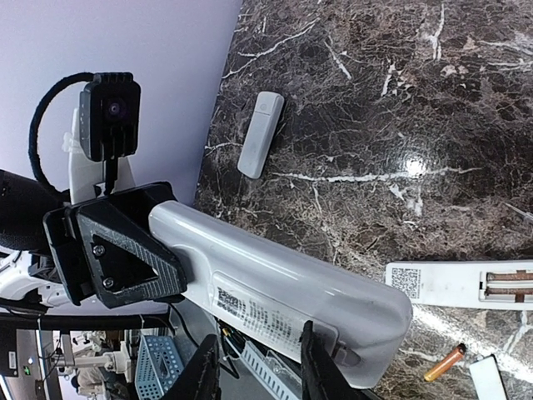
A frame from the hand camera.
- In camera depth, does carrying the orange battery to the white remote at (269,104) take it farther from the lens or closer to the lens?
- farther
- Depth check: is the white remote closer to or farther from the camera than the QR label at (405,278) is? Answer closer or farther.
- farther
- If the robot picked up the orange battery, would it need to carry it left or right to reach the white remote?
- left
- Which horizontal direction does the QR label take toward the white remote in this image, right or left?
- left
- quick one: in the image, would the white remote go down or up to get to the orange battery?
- down
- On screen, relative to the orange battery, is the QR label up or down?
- up
